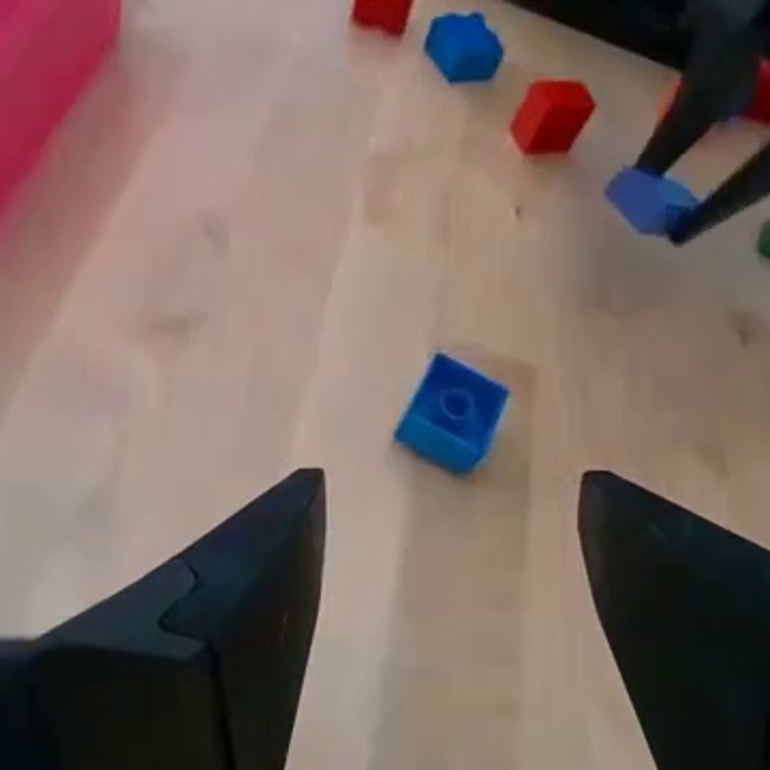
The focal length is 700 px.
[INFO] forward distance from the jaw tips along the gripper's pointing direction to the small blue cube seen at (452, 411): 14.5 cm
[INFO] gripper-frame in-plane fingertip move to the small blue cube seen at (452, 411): right by 1.3 cm, then down by 4.0 cm
